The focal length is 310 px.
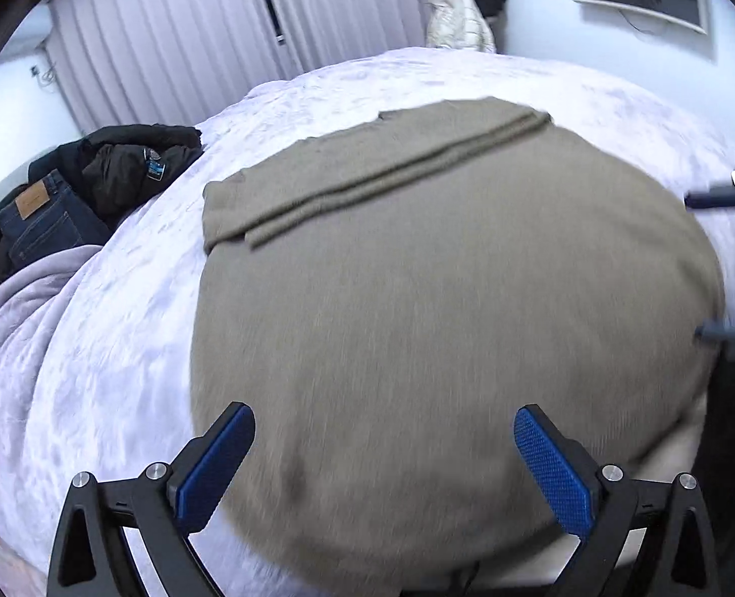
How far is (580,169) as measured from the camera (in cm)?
20.8

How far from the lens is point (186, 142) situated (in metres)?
0.619

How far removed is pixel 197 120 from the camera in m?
1.490

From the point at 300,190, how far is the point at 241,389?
20.1 cm

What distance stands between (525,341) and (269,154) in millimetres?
466

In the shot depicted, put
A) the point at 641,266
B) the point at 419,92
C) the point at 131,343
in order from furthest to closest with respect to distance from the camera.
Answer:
the point at 419,92 → the point at 131,343 → the point at 641,266

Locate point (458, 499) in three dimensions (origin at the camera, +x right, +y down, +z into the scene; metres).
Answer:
(0.035, 0.079, 0.100)

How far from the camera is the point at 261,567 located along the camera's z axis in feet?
0.327

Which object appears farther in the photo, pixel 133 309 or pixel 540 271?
pixel 133 309

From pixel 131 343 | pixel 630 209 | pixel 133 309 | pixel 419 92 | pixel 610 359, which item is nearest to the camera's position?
pixel 610 359

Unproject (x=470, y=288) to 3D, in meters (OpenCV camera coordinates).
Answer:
(0.056, -0.006, 0.165)

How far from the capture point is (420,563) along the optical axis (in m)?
0.087

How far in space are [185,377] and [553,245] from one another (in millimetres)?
254

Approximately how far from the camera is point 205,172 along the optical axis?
1.716 ft

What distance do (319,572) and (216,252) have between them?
264 millimetres

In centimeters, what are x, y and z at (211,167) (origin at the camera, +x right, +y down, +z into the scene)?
(-31.0, -26.2, 52.5)

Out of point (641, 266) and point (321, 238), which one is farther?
point (321, 238)

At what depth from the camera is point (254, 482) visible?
0.124 m

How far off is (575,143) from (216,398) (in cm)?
37.4

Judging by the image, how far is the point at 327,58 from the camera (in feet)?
4.853

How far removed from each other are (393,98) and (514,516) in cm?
61.4

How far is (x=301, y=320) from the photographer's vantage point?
7.20 inches
